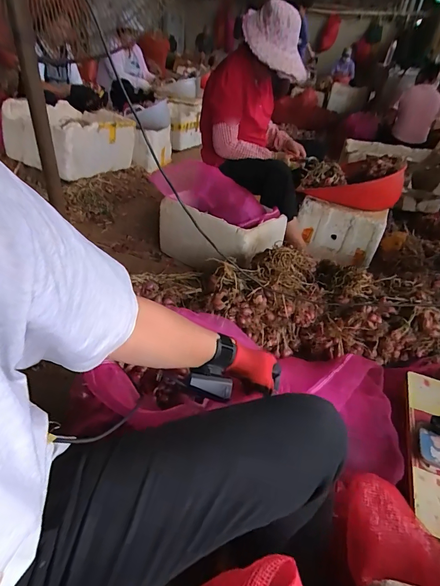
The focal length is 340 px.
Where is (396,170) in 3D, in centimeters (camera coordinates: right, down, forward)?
(73.2, -51.0, 142.5)

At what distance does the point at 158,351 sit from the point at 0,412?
0.235 metres

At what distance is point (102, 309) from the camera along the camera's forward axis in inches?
12.63

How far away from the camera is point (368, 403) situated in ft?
2.657

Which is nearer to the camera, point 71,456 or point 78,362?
point 78,362

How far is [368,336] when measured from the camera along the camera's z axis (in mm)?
999

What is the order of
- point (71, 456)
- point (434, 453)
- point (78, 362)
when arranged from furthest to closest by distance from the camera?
point (434, 453), point (71, 456), point (78, 362)

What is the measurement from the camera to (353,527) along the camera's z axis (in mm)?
576

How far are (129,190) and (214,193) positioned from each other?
784mm

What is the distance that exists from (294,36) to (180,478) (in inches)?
52.28

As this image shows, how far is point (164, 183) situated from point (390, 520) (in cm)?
129.6

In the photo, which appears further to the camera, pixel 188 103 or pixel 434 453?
pixel 188 103

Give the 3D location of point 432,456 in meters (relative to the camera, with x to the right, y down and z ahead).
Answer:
(0.434, 0.335, 0.702)

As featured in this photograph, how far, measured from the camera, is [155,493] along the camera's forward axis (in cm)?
38.0

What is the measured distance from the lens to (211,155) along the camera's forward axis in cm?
157.4

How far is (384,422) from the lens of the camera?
778mm

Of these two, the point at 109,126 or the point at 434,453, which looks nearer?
the point at 434,453

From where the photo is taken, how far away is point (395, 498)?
1.969 feet

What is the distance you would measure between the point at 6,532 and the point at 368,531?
1.844ft

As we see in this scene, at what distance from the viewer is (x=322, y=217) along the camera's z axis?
5.006 ft

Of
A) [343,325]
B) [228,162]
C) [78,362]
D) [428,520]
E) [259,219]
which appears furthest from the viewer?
[228,162]

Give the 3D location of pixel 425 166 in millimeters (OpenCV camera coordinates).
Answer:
(1070, -661, 1789)

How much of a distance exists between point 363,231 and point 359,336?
0.695m
